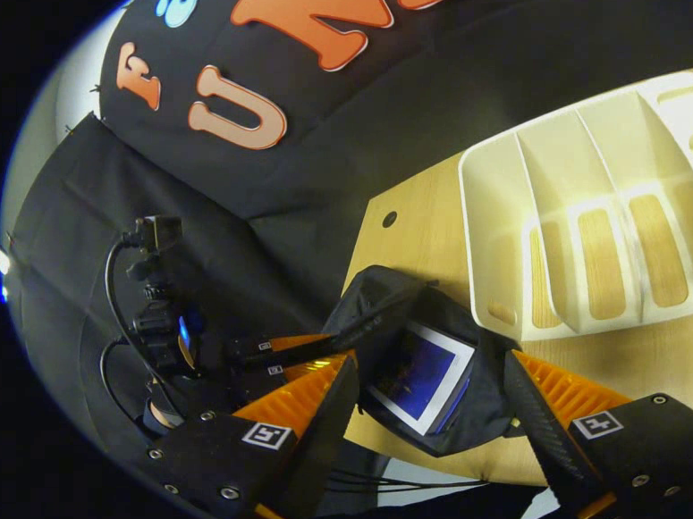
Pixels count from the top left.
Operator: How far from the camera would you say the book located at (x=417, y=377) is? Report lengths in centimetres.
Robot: About 38.9 cm
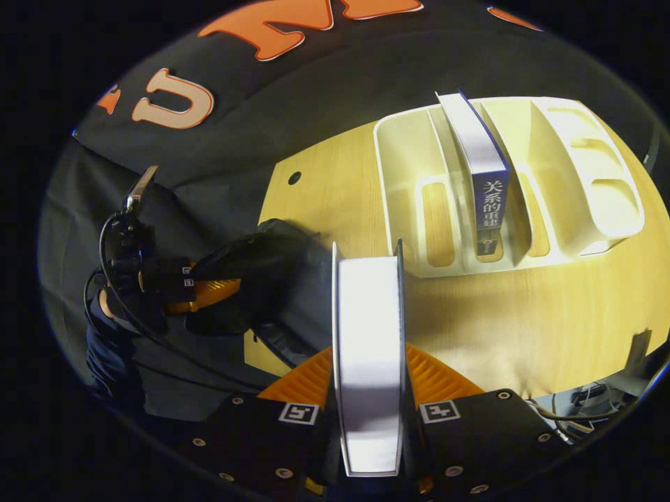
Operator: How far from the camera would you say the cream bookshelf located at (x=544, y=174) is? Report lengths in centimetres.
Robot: About 23.0 cm
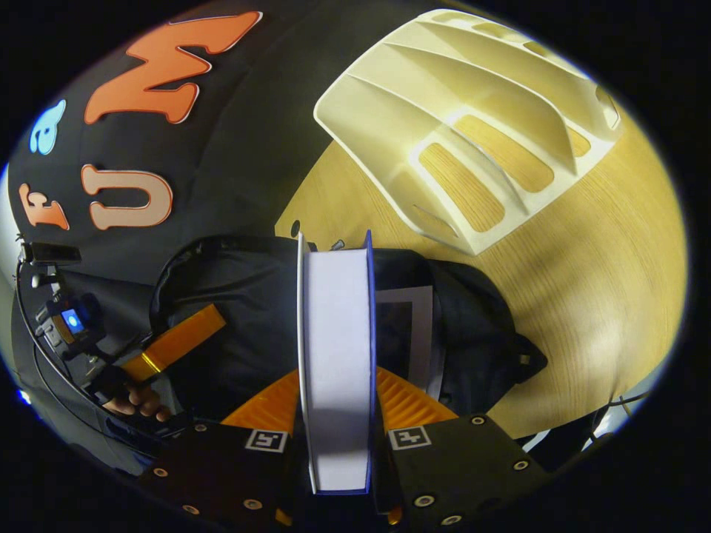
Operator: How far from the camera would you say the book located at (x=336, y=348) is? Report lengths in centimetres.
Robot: About 11.1 cm
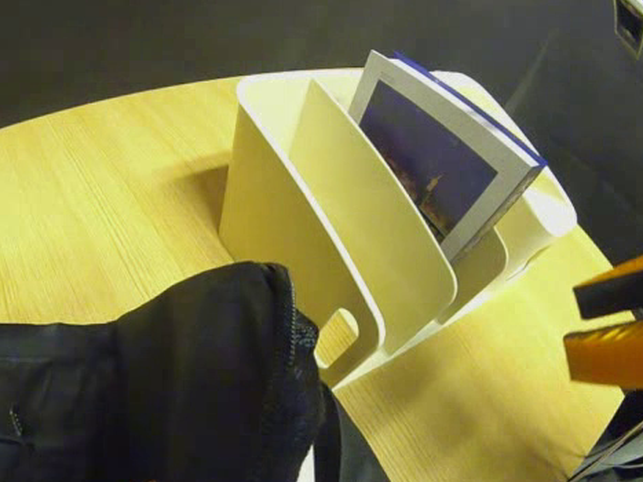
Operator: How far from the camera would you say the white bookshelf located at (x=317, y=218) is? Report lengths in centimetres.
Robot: About 28.7 cm
